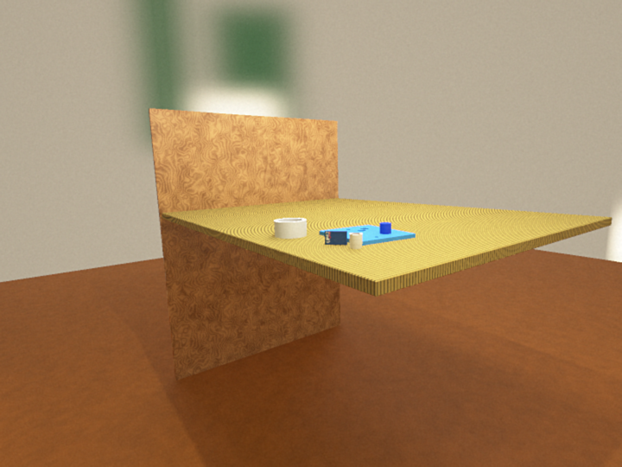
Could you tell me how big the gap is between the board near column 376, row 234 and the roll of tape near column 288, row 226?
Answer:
4 centimetres
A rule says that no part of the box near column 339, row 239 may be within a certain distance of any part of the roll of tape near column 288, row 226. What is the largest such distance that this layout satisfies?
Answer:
13 centimetres
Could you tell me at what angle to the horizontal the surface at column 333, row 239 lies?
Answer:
90 degrees
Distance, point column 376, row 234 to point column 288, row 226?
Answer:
25 centimetres
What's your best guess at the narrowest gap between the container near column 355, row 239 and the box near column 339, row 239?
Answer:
2 centimetres
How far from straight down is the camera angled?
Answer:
80 degrees
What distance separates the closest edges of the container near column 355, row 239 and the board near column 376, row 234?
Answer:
1 centimetre
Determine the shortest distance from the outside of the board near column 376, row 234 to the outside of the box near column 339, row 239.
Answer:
2 centimetres
